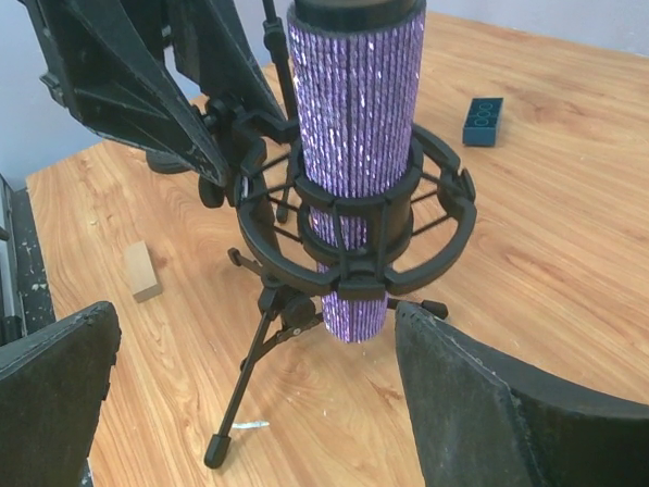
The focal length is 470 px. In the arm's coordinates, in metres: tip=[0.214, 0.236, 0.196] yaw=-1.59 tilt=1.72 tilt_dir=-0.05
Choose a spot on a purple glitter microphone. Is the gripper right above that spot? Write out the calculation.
Purple glitter microphone: at (354, 37)
Where the gripper would land: below the image
Offset right in the image ~ 0.045 m
Offset up in the image ~ 0.047 m
Image right, in the arm's axes = (cos(yaw), sin(yaw)) = (cos(-1.59), sin(-1.59)) = (-0.019, -1.000)
Image up, in the arm's axes = (-sin(yaw), cos(yaw)) = (1.000, -0.019)
Move = offset right * image right + offset up * image up = 0.045 * (-0.019, -1.000) + 0.047 * (1.000, -0.019) = (0.046, -0.046) m
Goal = tip + move = (0.214, 0.236) + (0.046, -0.046) = (0.260, 0.190) m
Distance to move = sqrt(0.046**2 + (-0.046)**2) = 0.065 m
Lined up (within 0.02 m)? 0.065 >= 0.02, so no
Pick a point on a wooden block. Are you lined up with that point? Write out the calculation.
Wooden block: at (142, 277)
Where the gripper would land: below the image
Offset right in the image ~ -0.160 m
Offset up in the image ~ 0.222 m
Image right, in the arm's axes = (cos(yaw), sin(yaw)) = (cos(-1.59), sin(-1.59)) = (-0.019, -1.000)
Image up, in the arm's axes = (-sin(yaw), cos(yaw)) = (1.000, -0.019)
Move = offset right * image right + offset up * image up = -0.160 * (-0.019, -1.000) + 0.222 * (1.000, -0.019) = (0.225, 0.156) m
Goal = tip + move = (0.214, 0.236) + (0.225, 0.156) = (0.439, 0.392) m
Distance to move = sqrt(0.225**2 + 0.156**2) = 0.274 m
Lined up (within 0.02 m)? 0.274 >= 0.02, so no
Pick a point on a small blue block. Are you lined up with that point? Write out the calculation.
Small blue block: at (482, 122)
Where the gripper would land: below the image
Offset right in the image ~ 0.194 m
Offset up in the image ~ 0.357 m
Image right, in the arm's axes = (cos(yaw), sin(yaw)) = (cos(-1.59), sin(-1.59)) = (-0.019, -1.000)
Image up, in the arm's axes = (-sin(yaw), cos(yaw)) = (1.000, -0.019)
Move = offset right * image right + offset up * image up = 0.194 * (-0.019, -1.000) + 0.357 * (1.000, -0.019) = (0.353, -0.201) m
Goal = tip + move = (0.214, 0.236) + (0.353, -0.201) = (0.567, 0.035) m
Distance to move = sqrt(0.353**2 + (-0.201)**2) = 0.406 m
Lined up (within 0.02 m)? 0.406 >= 0.02, so no
